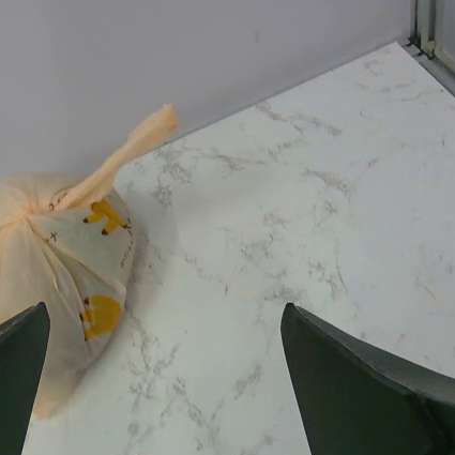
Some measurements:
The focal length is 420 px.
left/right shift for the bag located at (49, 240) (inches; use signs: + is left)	4.8
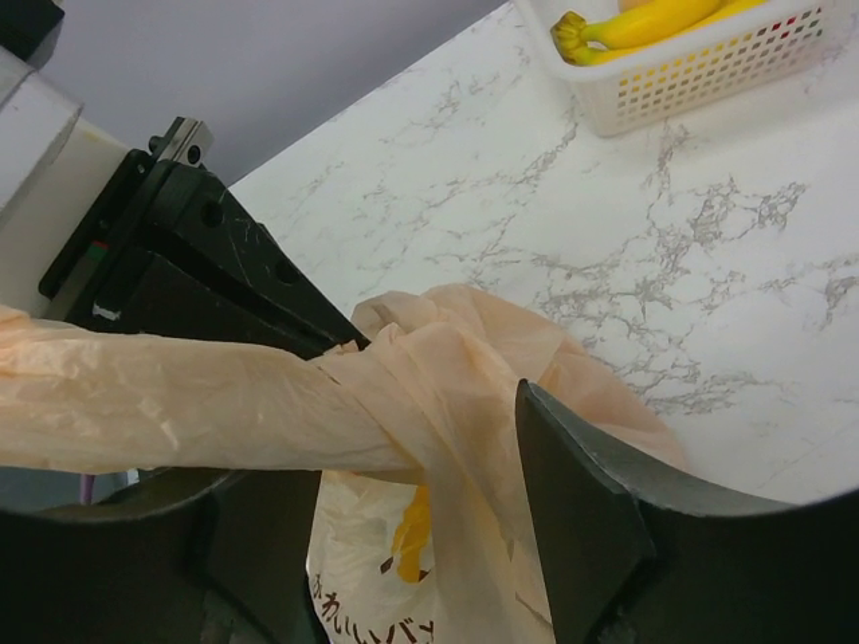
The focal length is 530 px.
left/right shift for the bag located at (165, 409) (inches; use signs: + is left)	1.6
